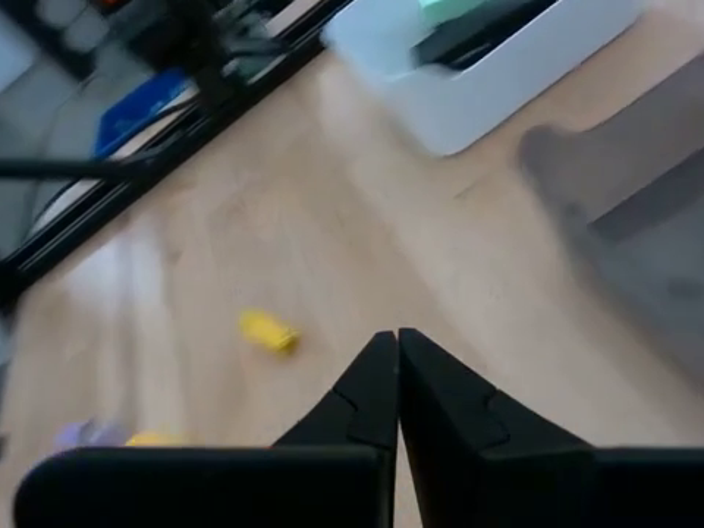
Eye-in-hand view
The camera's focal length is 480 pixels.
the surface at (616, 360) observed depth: 22.0 centimeters
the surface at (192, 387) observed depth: 34.8 centimeters
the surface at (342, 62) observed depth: 50.5 centimeters
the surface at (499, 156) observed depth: 32.4 centimeters
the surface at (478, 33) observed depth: 31.4 centimeters
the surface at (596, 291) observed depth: 24.2 centimeters
